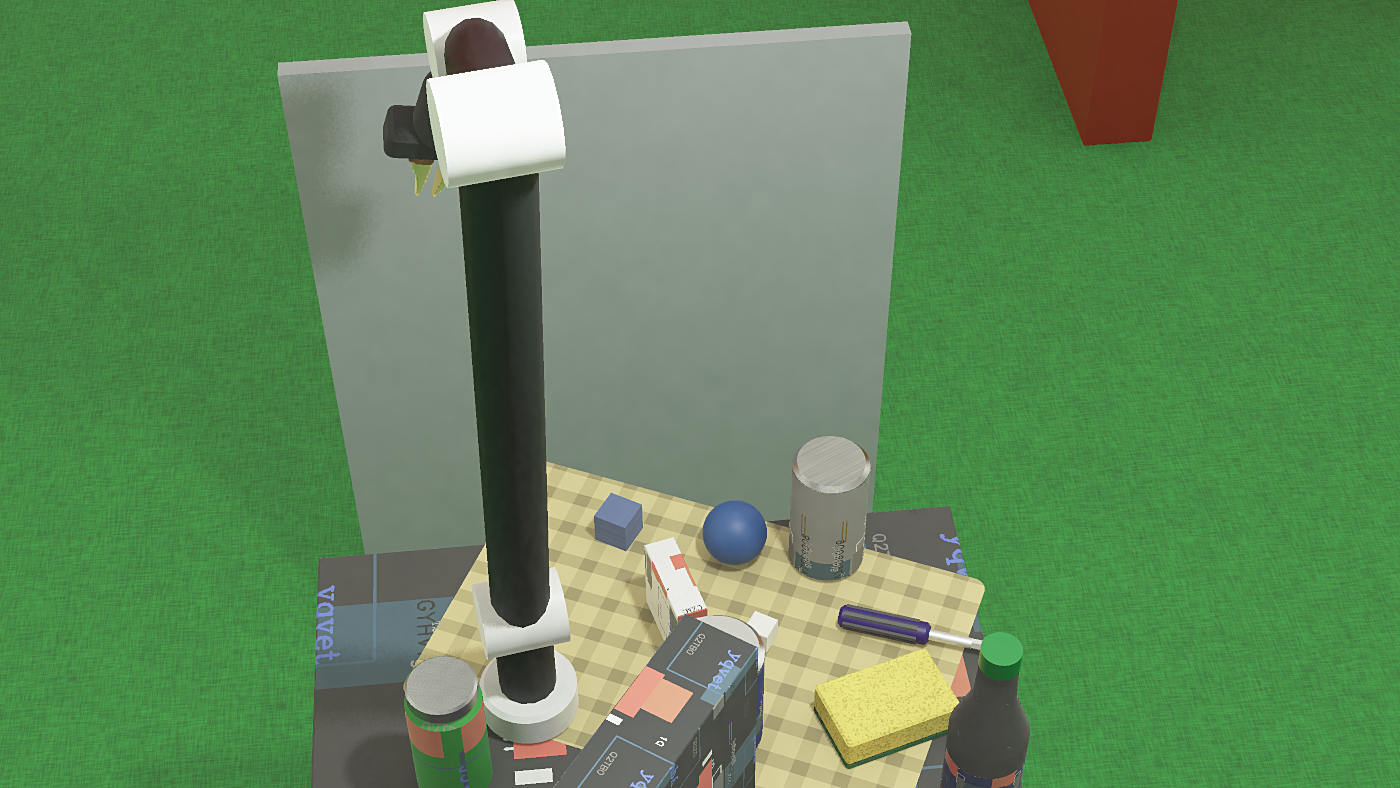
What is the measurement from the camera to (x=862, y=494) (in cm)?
173.2

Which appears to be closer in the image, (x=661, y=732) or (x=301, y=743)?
(x=661, y=732)

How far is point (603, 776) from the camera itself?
1.32m

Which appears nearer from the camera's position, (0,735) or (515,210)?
(515,210)

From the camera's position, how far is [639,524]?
72.09 inches

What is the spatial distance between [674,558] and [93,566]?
3.795ft

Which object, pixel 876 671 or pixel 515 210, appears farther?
pixel 876 671

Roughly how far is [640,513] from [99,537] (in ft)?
3.55

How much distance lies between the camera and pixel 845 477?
171.9 cm

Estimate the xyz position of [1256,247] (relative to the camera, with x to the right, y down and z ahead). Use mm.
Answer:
(818, -215, 3023)

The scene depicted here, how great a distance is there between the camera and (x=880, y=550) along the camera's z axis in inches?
71.75

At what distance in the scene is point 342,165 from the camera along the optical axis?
196.0 cm

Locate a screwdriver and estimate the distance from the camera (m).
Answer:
(898, 627), 1.737 m

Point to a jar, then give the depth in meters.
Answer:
(447,725), 1.558 meters

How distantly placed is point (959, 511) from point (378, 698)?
1128 mm

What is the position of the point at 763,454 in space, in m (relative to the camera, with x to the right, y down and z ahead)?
(0.071, 0.068, 2.307)

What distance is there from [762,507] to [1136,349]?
2.492ft

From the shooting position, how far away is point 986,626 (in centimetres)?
252.4

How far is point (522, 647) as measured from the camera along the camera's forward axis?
160.0 cm
